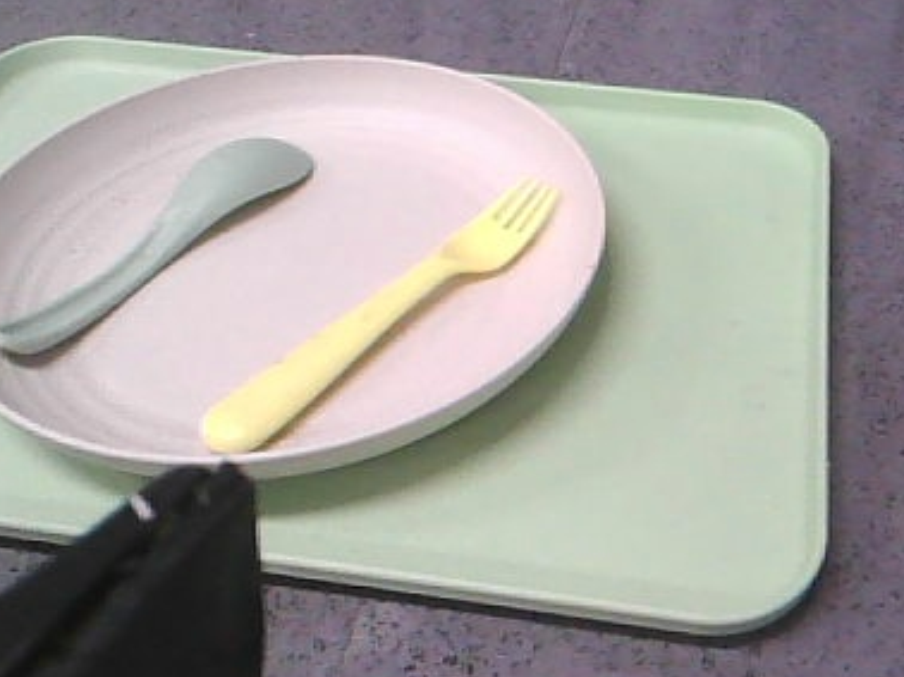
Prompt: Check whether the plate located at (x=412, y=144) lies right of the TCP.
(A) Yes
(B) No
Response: B

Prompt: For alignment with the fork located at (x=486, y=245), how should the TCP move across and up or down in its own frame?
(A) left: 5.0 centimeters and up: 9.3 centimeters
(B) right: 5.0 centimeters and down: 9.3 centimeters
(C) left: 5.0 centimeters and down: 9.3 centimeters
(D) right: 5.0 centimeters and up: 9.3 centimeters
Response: C

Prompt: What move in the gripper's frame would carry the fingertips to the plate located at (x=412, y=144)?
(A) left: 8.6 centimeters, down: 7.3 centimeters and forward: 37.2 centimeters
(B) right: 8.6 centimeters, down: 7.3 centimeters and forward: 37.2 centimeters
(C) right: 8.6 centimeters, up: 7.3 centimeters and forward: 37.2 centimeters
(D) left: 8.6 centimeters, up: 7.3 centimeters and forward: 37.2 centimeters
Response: A

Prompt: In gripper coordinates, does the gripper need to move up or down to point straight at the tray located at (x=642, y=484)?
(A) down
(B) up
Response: A

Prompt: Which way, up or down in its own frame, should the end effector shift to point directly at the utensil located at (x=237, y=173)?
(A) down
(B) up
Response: A

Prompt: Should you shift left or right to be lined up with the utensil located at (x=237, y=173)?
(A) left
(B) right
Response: A

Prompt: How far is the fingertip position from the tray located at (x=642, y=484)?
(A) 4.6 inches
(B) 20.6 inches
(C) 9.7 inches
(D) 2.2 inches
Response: C

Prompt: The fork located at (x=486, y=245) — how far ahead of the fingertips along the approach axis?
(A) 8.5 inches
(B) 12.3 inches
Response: B

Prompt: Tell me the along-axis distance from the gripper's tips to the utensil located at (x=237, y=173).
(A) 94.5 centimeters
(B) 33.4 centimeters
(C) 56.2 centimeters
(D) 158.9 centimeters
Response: B

